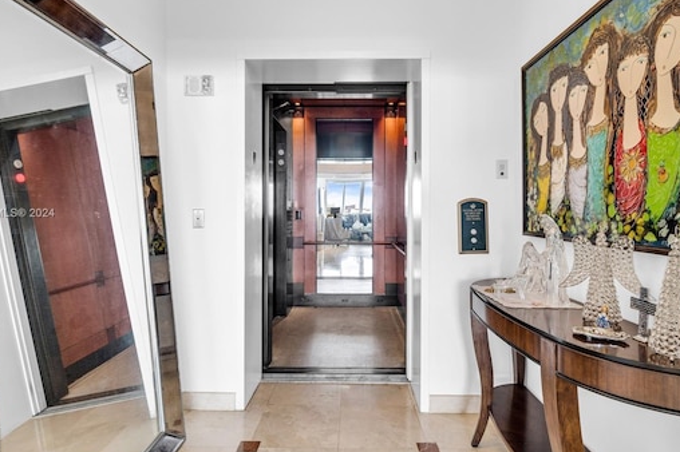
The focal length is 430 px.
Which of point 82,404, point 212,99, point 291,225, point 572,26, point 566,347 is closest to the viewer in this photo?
point 566,347

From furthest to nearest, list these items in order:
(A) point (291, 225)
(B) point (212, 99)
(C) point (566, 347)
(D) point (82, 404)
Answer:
(A) point (291, 225) > (B) point (212, 99) > (D) point (82, 404) > (C) point (566, 347)

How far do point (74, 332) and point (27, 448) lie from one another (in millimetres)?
395

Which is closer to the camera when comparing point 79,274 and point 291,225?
point 79,274

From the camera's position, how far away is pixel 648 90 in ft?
4.79

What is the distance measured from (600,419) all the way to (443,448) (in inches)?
29.8

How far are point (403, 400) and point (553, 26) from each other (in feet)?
7.53

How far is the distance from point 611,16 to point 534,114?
0.69m

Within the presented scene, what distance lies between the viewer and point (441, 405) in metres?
2.67

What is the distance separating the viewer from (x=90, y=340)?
1.67m

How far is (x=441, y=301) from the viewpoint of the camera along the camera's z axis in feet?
8.72

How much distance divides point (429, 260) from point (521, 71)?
121 centimetres

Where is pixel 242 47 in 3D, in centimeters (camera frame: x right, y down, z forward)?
(-60, -110, 256)

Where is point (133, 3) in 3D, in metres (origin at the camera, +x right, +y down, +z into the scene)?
(-1.07, -1.15, 2.11)

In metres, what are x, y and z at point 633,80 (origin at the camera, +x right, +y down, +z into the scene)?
(1.01, -0.50, 1.53)

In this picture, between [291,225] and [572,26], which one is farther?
[291,225]

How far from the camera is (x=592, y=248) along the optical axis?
170 cm

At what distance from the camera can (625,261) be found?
4.86 feet

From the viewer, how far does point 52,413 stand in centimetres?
144

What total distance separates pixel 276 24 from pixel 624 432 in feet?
8.65

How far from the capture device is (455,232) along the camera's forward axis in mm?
2637

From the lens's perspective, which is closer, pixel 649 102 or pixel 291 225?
pixel 649 102

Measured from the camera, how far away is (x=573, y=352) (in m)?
1.34
